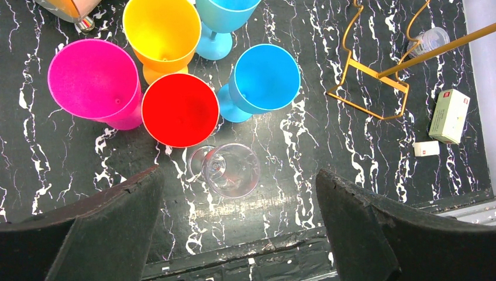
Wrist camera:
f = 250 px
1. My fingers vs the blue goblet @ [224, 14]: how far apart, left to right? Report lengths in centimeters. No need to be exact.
left 2 cm
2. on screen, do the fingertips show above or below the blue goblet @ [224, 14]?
below
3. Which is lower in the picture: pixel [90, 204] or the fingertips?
pixel [90, 204]
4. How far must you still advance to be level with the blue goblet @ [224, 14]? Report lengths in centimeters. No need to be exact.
around 23 cm
